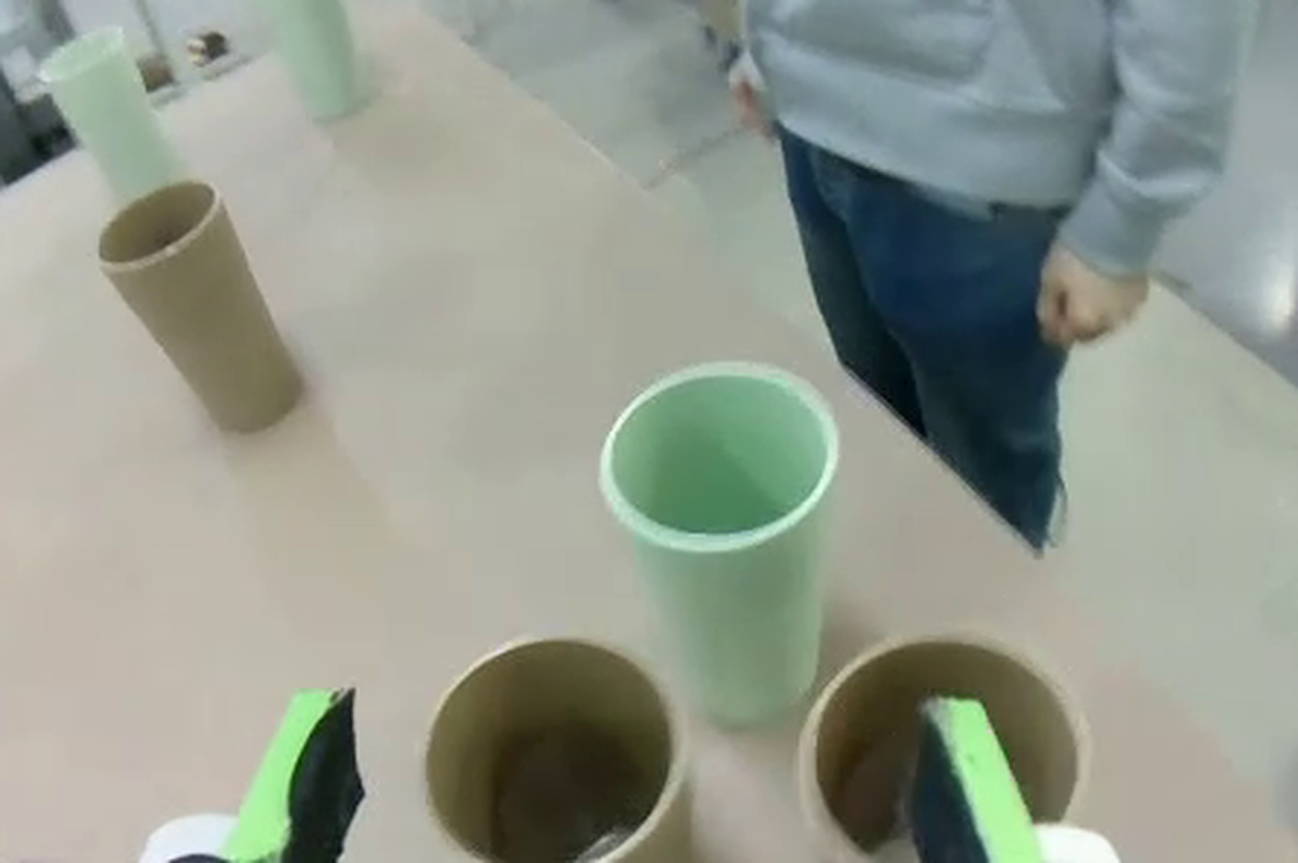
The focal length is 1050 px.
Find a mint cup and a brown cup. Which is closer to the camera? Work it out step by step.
Mint cup: at (719, 465), depth ≈ 44.4 cm
Brown cup: at (173, 260), depth ≈ 58.4 cm
Comparison: 44.4 < 58.4
Closer: mint cup
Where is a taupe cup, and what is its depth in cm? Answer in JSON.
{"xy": [861, 733], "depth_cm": 33.8}
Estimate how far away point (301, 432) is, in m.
0.69
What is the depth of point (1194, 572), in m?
1.39
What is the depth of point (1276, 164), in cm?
196.8
